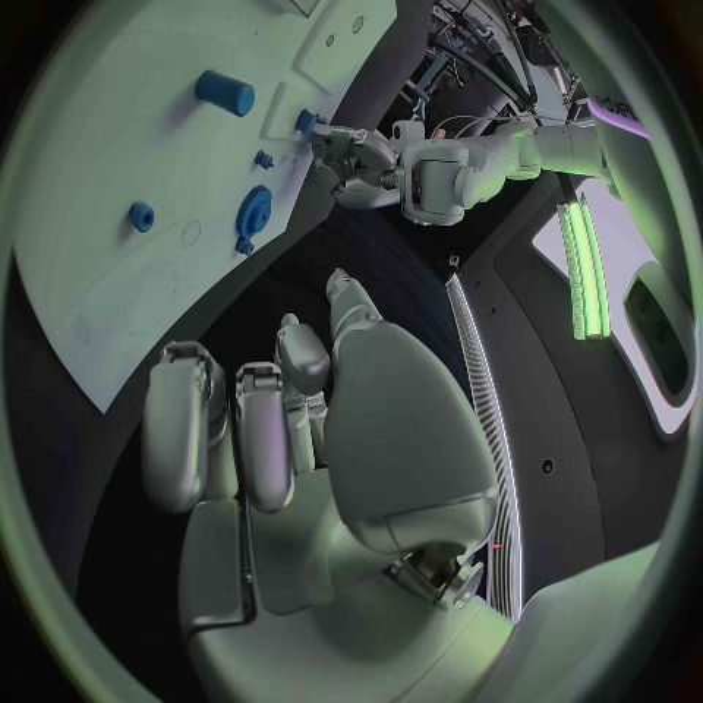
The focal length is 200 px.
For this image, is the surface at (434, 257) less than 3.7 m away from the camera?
Yes
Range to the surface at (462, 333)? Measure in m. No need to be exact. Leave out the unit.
2.0
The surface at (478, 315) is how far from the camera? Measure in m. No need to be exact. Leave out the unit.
1.9
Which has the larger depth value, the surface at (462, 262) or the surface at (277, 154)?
surface at (462, 262)
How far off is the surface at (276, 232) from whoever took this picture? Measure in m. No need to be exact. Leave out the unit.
0.3
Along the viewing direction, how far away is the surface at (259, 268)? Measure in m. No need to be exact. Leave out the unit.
0.4
